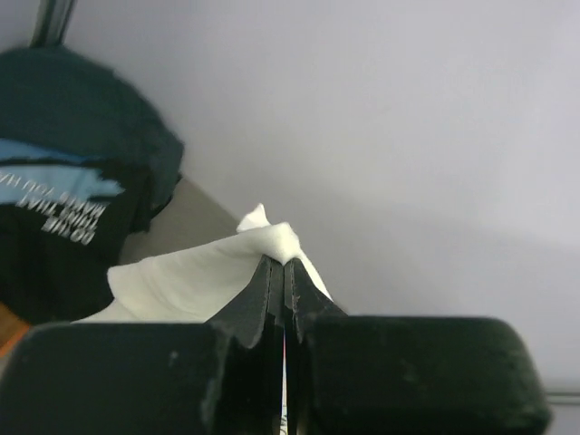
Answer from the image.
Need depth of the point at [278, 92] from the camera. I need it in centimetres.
49.4 centimetres
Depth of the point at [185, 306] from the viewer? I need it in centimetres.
18.4 centimetres
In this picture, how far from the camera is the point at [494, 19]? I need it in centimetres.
35.4 centimetres
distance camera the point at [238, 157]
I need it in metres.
0.606 metres
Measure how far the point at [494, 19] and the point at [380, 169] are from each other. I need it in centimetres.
23.1 centimetres
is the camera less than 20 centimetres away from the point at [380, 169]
no
